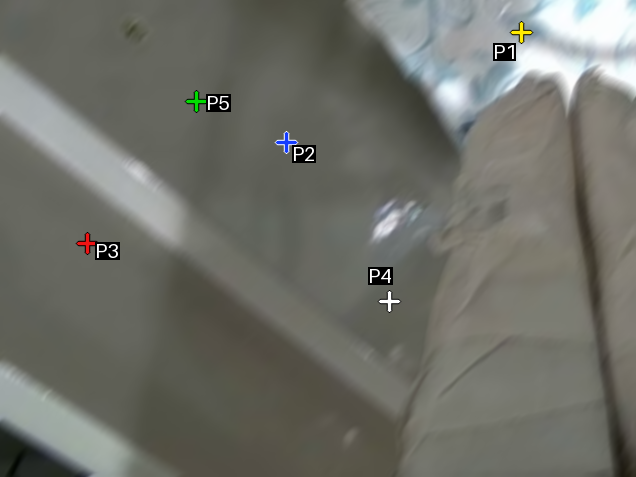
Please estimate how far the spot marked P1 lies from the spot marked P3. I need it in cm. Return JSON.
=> {"answer_cm": 16}
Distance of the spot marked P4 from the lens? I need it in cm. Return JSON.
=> {"answer_cm": 28}
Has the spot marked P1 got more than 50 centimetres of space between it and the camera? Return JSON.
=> {"answer": false}
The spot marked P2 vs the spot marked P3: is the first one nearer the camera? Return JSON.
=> {"answer": false}
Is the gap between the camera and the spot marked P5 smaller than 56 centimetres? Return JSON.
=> {"answer": true}
